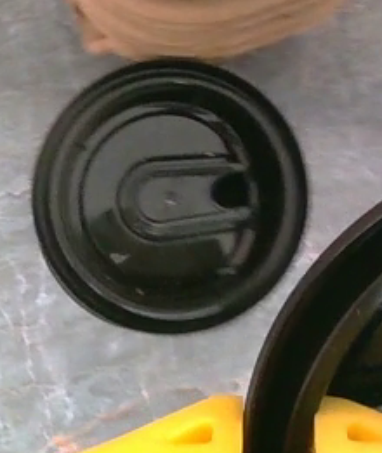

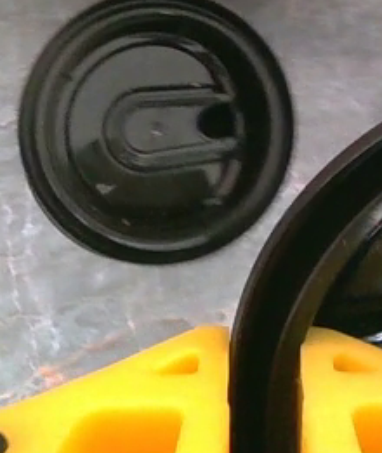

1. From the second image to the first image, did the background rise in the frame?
no
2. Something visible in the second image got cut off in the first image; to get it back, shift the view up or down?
down
